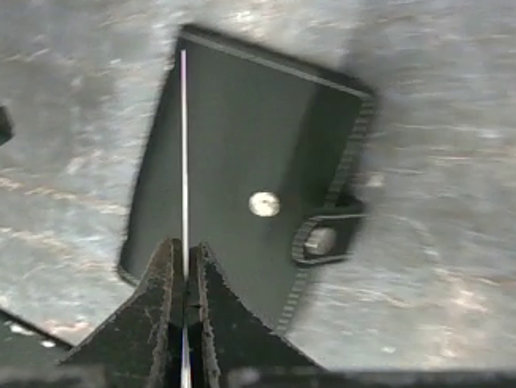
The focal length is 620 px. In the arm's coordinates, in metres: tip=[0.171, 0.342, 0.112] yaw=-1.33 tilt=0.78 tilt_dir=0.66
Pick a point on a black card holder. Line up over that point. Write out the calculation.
Black card holder: pixel (280, 124)
Where the gripper would land: (275, 189)
Offset right in the image: about 0.000 m
Offset up in the image: about 0.024 m
Image right, in the arm's axes = (cos(yaw), sin(yaw)) = (cos(-1.33), sin(-1.33)) = (0.238, -0.971)
Image up, in the arm's axes = (-sin(yaw), cos(yaw)) = (0.971, 0.238)
Move = offset right * image right + offset up * image up = 0.000 * (0.238, -0.971) + 0.024 * (0.971, 0.238) = (0.023, 0.006) m
Target = tip + move = (0.171, 0.342) + (0.023, 0.006) = (0.194, 0.348) m
Distance to move = sqrt(0.023^2 + 0.006^2) = 0.024 m
Lined up before the move (within 0.02 m)? 0.024 >= 0.02, so no
